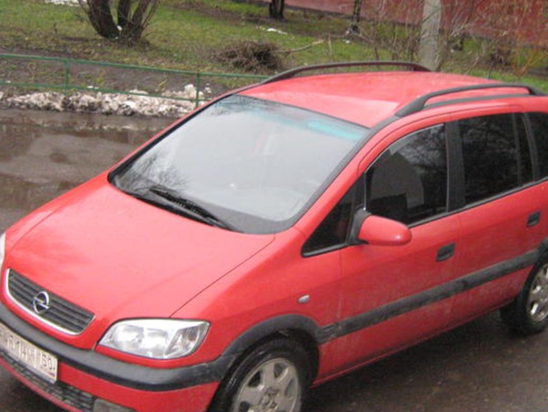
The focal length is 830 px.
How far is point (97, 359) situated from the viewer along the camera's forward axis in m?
3.58

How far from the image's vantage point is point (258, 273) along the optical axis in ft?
12.5

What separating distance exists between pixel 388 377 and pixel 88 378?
6.79 ft

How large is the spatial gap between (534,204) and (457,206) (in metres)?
0.81

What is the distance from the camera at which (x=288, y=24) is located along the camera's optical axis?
99.9 ft

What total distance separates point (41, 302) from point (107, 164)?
5817mm

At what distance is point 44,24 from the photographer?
20783mm

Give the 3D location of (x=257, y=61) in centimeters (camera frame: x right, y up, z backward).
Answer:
(-33, 290, -1660)

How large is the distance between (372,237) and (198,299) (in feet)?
3.17

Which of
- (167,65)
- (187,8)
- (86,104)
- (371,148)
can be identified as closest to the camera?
(371,148)

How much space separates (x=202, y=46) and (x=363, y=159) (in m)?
17.0

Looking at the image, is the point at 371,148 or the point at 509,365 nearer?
the point at 371,148

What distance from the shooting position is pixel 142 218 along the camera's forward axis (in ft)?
13.8

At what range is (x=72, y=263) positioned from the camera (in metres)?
3.90

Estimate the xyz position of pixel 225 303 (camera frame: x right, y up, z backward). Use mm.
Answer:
(-211, -426, -3657)

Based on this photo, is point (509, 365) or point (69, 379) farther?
point (509, 365)

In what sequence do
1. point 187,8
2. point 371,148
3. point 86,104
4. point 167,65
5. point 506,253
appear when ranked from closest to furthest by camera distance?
point 371,148 → point 506,253 → point 86,104 → point 167,65 → point 187,8

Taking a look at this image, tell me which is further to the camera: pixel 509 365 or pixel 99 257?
pixel 509 365

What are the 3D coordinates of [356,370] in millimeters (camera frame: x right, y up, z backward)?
(473, -940, -4780)

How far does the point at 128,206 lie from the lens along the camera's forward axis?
4.36 meters

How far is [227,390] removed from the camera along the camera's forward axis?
12.1 feet

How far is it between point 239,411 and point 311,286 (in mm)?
665

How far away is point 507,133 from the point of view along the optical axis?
5289mm
